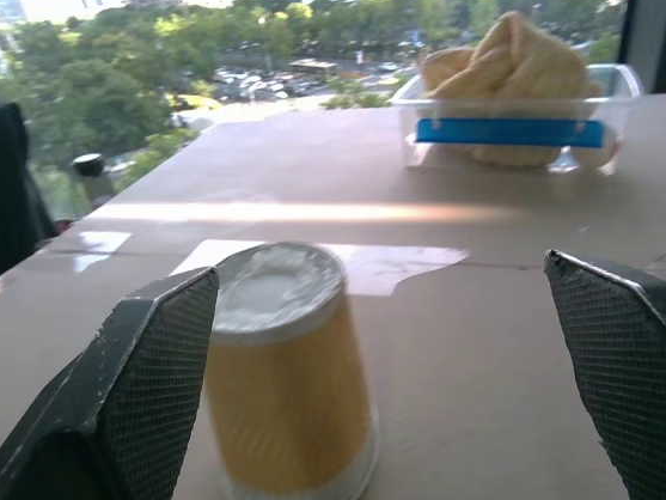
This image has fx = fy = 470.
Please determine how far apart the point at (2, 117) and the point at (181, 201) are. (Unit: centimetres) 54.4 centimetres
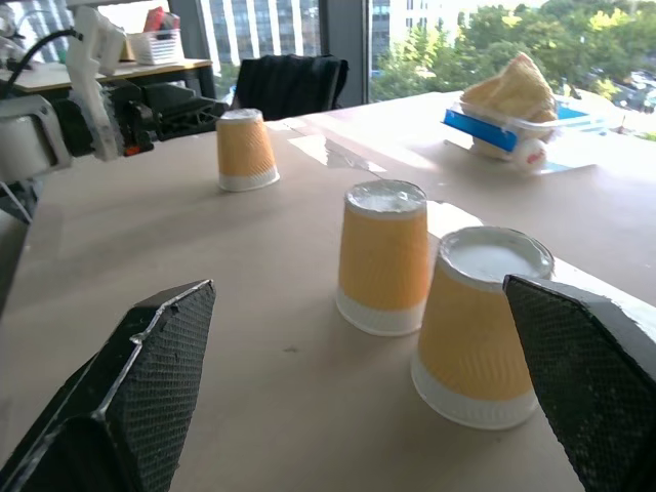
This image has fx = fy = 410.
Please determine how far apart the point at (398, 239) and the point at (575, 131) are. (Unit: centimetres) 34.6 centimetres
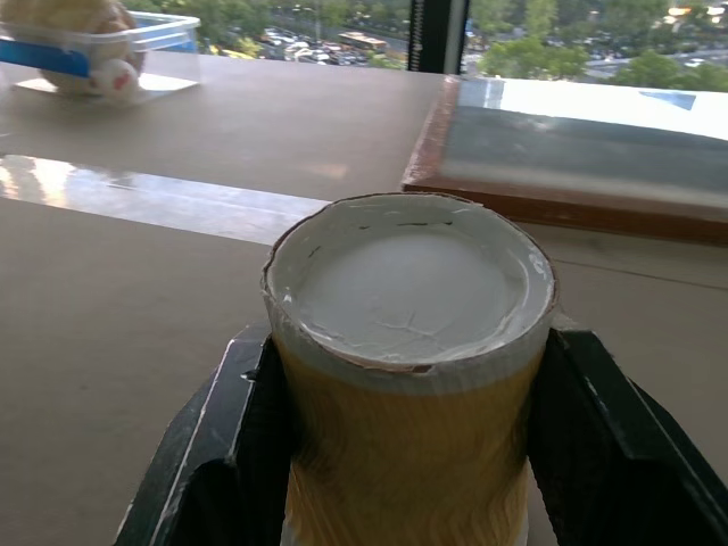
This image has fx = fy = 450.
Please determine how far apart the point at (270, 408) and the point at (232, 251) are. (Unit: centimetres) 14.2 centimetres
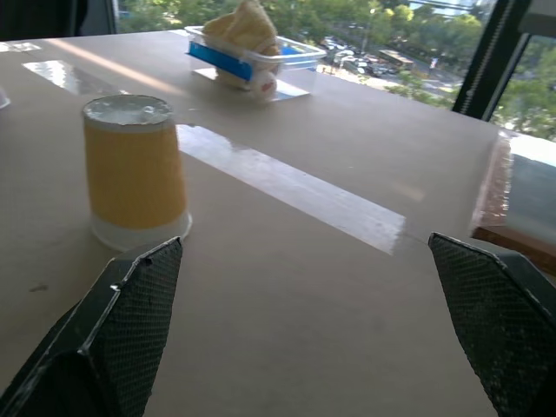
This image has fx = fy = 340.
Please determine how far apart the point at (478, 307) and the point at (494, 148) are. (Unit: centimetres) 40.7 centimetres
